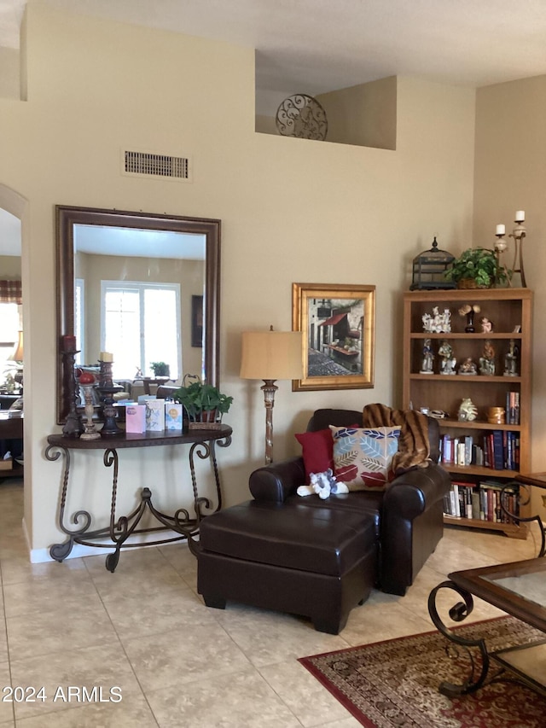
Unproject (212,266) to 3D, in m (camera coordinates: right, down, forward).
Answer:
(-0.40, -0.64, 4.22)

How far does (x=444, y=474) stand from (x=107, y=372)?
7.03 ft

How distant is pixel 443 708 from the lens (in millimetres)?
2383

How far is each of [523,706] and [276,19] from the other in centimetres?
376

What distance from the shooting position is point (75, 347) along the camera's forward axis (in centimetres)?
384

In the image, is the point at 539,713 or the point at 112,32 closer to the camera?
the point at 539,713

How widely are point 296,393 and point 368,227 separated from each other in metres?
1.34

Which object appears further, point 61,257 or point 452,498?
point 452,498

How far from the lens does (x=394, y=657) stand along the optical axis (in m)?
2.73

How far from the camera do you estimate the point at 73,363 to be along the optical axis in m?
3.86

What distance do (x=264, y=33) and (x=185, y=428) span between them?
2.55 meters

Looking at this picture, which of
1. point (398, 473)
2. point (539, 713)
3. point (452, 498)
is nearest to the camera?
point (539, 713)

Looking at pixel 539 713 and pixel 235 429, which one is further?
pixel 235 429

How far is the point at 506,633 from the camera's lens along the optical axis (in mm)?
2963

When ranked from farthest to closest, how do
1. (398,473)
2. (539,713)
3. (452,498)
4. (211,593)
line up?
(452,498), (398,473), (211,593), (539,713)

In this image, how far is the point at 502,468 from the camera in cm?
450

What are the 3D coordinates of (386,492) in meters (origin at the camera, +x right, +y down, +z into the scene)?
(0.60, 0.69, 3.44)

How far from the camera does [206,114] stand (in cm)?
419

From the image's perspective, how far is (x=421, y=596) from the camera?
336 cm

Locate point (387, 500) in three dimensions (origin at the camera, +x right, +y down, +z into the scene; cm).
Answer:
(61, 72, 340)

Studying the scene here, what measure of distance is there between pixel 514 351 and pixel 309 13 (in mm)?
2605

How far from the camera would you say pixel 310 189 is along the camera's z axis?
4.53m

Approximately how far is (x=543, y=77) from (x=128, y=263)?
10.6 feet
